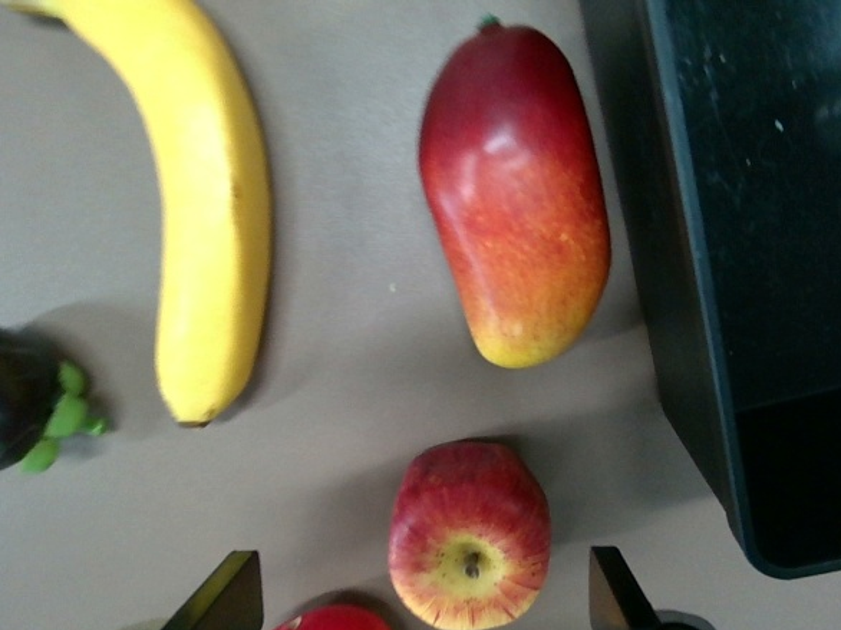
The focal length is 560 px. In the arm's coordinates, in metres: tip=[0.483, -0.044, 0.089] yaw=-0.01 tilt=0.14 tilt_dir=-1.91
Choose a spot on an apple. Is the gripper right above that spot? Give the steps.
Apple: at (470, 531)
Where the gripper would land: (440, 494)
Offset right in the picture ≈ 0.011 m
Offset up in the picture ≈ -0.012 m
Picture right, in the arm's axes = (cos(yaw), sin(yaw)) = (cos(-0.01), sin(-0.01)) = (1.000, -0.010)
Picture up, in the arm's axes = (-sin(yaw), cos(yaw)) = (0.010, 1.000)
Move = offset right × picture right + offset up × picture up = 0.011 × (1.000, -0.010) + (-0.012) × (0.010, 1.000) = (0.011, -0.012) m
New position = tip + move = (0.483, -0.044) + (0.011, -0.012) = (0.494, -0.056) m
Length of the move = √(0.011² + (-0.012)²) = 0.016 m
Lined up (within 0.02 m)? 0.016 < 0.02, so yes
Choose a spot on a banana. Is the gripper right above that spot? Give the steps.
Banana: at (170, 56)
Where the gripper would land: (440, 494)
Offset right in the picture ≈ -0.095 m
Offset up in the picture ≈ 0.158 m
Picture right, in the arm's axes = (cos(yaw), sin(yaw)) = (cos(-0.01), sin(-0.01)) = (1.000, -0.010)
Picture up, in the arm's axes = (-sin(yaw), cos(yaw)) = (0.010, 1.000)
Move = offset right × picture right + offset up × picture up = -0.095 × (1.000, -0.010) + 0.158 × (0.010, 1.000) = (-0.093, 0.159) m
New position = tip + move = (0.483, -0.044) + (-0.093, 0.159) = (0.390, 0.115) m
Length of the move = √((-0.093)² + 0.159²) = 0.184 m
Lined up (within 0.02 m)? 0.184 ≥ 0.02, so no
